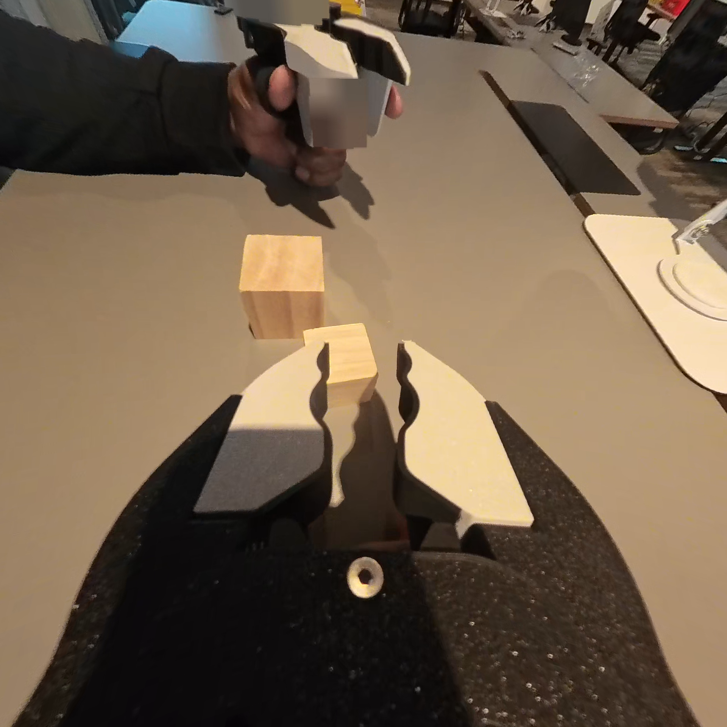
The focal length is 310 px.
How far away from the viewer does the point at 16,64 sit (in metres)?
0.243

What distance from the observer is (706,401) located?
0.793ft

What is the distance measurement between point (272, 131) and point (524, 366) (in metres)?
0.295

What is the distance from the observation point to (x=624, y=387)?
0.239 m

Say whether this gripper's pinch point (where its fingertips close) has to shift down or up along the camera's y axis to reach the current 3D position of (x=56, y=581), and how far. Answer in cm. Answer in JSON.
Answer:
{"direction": "down", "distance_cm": 11.3}

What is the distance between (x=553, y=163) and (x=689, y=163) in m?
4.686

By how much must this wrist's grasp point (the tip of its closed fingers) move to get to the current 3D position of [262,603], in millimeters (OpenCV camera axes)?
(-15, 46, -98)

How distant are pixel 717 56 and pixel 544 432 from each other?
11.010 feet

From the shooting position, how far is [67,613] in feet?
0.453

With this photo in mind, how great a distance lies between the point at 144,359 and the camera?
0.670 feet

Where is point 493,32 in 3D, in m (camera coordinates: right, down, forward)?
(1.055, -2.692, 2.482)

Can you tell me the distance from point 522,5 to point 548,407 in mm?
4356

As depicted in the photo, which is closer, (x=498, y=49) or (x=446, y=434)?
(x=446, y=434)

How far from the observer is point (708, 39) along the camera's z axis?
8.803 ft

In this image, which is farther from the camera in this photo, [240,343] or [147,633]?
[240,343]

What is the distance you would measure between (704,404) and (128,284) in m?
0.457

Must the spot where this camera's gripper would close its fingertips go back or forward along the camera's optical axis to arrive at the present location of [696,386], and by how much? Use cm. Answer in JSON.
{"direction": "forward", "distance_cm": 10.5}

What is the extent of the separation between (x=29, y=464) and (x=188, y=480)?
0.577 feet

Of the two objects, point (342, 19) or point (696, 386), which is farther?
point (696, 386)

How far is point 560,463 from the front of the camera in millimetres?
202

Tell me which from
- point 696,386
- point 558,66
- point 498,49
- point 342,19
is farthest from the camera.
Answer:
point 558,66

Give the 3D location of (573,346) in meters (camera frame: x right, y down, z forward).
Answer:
(0.176, -0.014, 0.255)

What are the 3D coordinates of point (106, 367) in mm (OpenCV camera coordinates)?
(-167, 3, 198)

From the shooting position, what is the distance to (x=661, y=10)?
3306 mm

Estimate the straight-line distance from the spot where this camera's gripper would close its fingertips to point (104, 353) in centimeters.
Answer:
18.2

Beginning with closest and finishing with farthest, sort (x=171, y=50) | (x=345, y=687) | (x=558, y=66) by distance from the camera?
1. (x=345, y=687)
2. (x=171, y=50)
3. (x=558, y=66)

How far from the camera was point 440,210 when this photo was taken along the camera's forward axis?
1.074 feet
